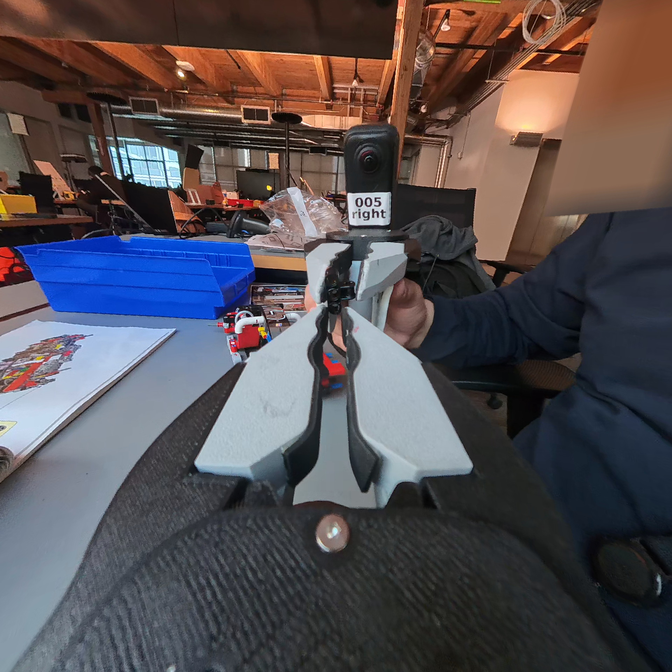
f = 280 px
What's the as-the-crow-flies distance from point (186, 12) to point (111, 245) (centimeters)? No need to be exact. Leave out the unit.
419
How far does point (144, 343) lie from the point of view of this shot (centimeters)? No need to be exact. Leave out the unit.
37
Distance between point (498, 267) and point (651, 253) please
(in centimeters) No need to be exact. Leave out the unit.
121
What distance separates point (111, 245) from the camera (centimeters)? No need to be exact. Leave out the unit.
58
